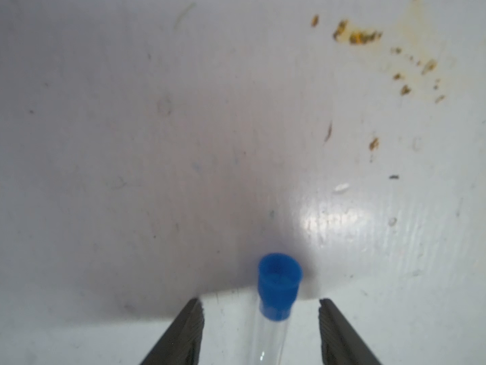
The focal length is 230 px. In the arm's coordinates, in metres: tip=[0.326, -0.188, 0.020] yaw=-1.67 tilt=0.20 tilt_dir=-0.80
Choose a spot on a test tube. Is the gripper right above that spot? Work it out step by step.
Test tube: at (280, 271)
Where the gripper would land: (243, 294)
Gap right in the image: about 0.015 m
Gap up in the image: about 0.014 m
Image right, in the arm's axes = (cos(yaw), sin(yaw)) = (cos(-1.67), sin(-1.67)) = (-0.099, -0.995)
Image up, in the arm's axes = (-sin(yaw), cos(yaw)) = (0.995, -0.099)
Move = gap right * image right + gap up * image up = 0.015 * (-0.099, -0.995) + 0.014 * (0.995, -0.099) = (0.012, -0.016) m
Goal = tip + move = (0.326, -0.188) + (0.012, -0.016) = (0.338, -0.204) m
Length of the move = sqrt(0.012^2 + (-0.016)^2) = 0.02000 m
Lined up (within 0.02 m)? 0.02000 >= 0.02, so no
